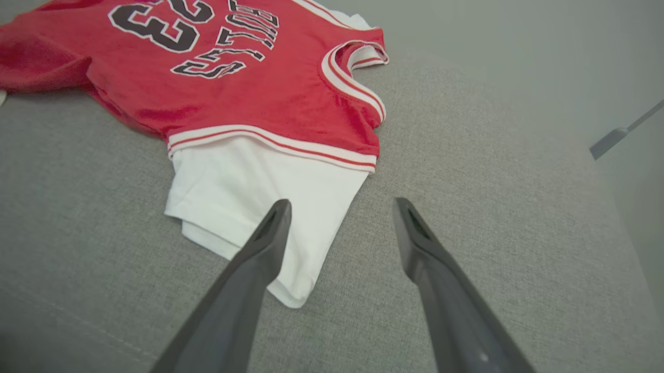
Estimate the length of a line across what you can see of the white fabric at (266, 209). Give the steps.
Actual size ≈ 12.4 cm
Endpoints: (174, 164), (332, 241)
Size in pixels = sqrt((332 - 174)^2 + (241 - 164)^2) = 176 px
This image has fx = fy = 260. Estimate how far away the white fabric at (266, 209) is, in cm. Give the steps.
Distance = focal length * actual size / size in pixels = 260 * 12.4 / 176 = 18.3 cm
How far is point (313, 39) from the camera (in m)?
0.320
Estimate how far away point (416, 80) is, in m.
0.324
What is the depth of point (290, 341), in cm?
15.5
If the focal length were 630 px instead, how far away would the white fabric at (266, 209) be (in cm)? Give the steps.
Distance = focal length * actual size / size in pixels = 630 * 12.4 / 176 = 44.4 cm
